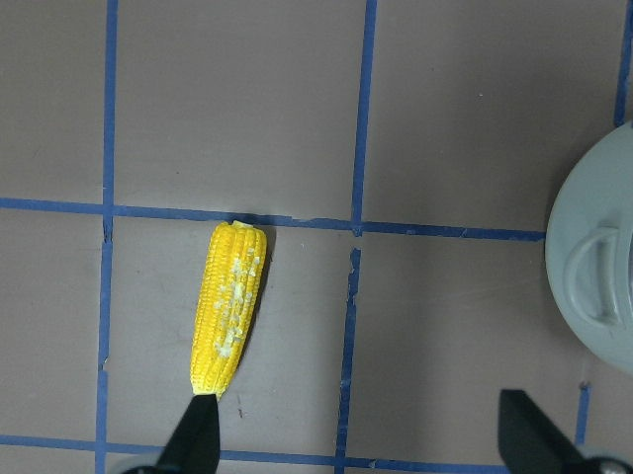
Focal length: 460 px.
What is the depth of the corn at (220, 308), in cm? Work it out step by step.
True span ≈ 4.8 cm
Edges: (198, 304), (252, 314)
Span in the image = √((252 − 198)² + (314 − 304)²) = 55 px
Distance = focal length × true span ÷ span in the image = 460 × 4.8 ÷ 55 = 40.1 cm
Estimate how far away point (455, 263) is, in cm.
44.3
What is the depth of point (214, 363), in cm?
40.5
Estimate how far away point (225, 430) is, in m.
0.457
